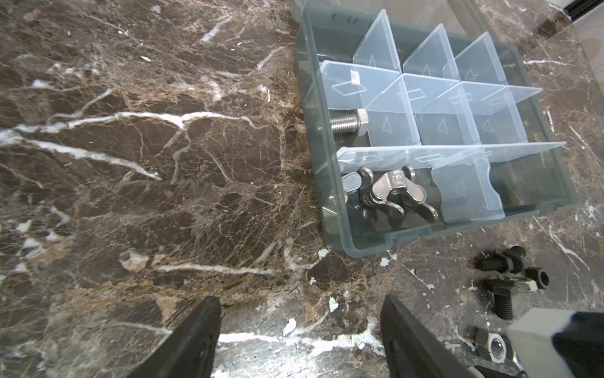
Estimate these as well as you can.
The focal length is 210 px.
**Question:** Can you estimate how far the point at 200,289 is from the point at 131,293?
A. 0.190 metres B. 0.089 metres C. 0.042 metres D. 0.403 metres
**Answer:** C. 0.042 metres

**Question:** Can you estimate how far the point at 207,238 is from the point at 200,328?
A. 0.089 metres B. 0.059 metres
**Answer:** A. 0.089 metres

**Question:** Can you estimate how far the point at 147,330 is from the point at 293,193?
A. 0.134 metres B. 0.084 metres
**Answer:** A. 0.134 metres

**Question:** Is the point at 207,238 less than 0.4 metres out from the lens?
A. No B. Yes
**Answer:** B. Yes

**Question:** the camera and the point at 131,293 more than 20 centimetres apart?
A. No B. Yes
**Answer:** A. No

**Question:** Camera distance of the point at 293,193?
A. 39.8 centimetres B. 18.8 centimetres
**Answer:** B. 18.8 centimetres

